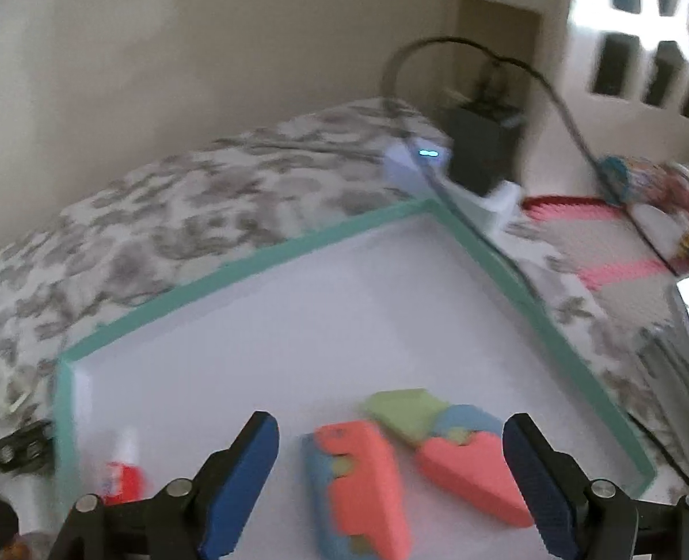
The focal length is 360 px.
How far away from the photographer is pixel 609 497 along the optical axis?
51mm

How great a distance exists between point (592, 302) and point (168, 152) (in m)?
0.527

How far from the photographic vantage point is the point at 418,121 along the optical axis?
392mm

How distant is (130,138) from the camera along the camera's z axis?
403mm

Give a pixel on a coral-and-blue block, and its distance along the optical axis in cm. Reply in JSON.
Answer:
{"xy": [364, 490], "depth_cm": 13.0}

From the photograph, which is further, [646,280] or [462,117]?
[646,280]

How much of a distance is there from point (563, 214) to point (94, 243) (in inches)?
18.41

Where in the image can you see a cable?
[561, 106]

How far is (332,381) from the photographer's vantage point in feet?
0.617

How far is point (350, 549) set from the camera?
4.49 inches

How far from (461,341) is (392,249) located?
8.3 centimetres

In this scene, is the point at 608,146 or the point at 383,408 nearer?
the point at 383,408

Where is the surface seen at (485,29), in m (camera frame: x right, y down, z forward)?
(0.170, -0.340, 0.356)

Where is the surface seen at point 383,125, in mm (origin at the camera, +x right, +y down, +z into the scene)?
(41, -182, 386)

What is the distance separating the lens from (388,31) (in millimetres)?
408

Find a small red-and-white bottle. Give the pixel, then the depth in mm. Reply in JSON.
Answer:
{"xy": [122, 476], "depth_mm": 140}

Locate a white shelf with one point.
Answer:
(658,18)

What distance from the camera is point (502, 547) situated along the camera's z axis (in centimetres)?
11.9

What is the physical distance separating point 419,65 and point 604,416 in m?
0.506

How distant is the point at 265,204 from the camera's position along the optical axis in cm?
29.8

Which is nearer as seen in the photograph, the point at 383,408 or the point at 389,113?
the point at 383,408
